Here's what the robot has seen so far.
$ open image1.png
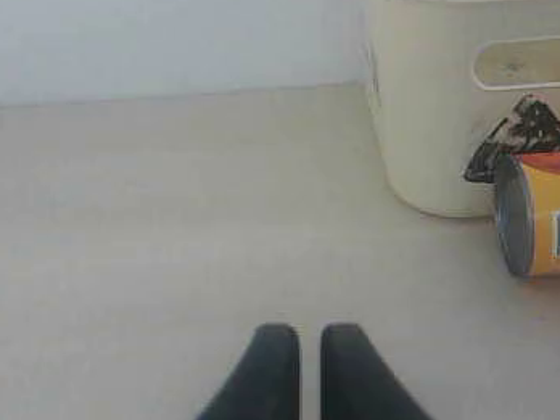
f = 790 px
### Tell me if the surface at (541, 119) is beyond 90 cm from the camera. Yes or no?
no

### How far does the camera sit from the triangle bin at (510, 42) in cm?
around 41.6 cm

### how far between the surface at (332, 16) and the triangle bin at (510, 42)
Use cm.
around 26.9 cm

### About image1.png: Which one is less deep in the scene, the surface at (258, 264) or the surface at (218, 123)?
the surface at (258, 264)

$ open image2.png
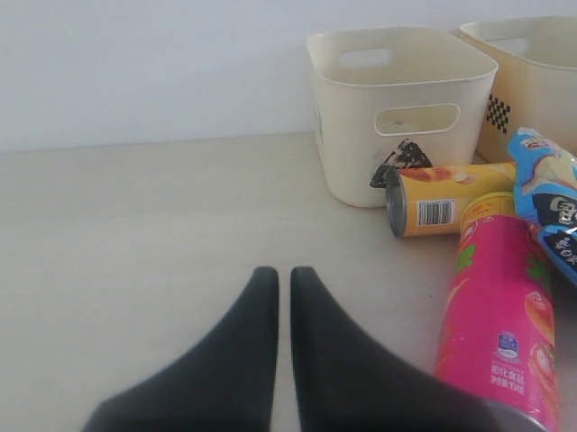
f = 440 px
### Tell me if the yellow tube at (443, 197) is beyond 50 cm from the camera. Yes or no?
no

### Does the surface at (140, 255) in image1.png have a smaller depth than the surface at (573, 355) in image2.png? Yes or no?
no

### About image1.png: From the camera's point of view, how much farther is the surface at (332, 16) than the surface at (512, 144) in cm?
around 20.8 cm

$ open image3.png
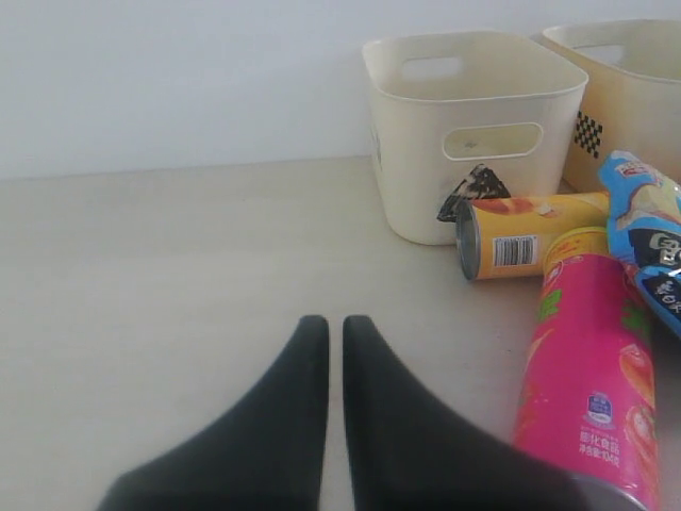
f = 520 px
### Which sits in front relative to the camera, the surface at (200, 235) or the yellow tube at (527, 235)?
the yellow tube at (527, 235)

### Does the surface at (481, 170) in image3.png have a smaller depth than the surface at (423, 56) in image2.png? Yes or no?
yes

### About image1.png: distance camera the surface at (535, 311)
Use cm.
around 42.1 cm

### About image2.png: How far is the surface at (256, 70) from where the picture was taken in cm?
around 64.0 cm

